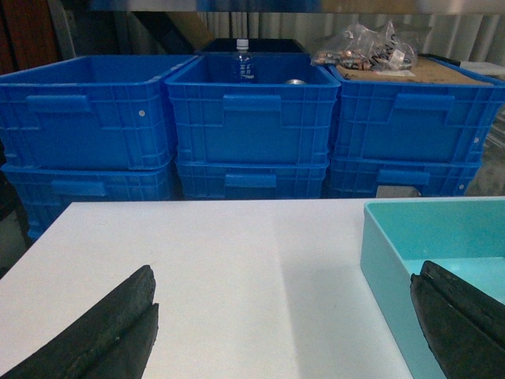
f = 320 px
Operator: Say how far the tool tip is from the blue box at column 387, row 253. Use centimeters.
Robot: About 28.6 cm.
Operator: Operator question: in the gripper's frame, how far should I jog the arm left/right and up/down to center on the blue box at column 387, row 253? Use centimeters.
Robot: Right by 13.2 cm / down by 16.2 cm.
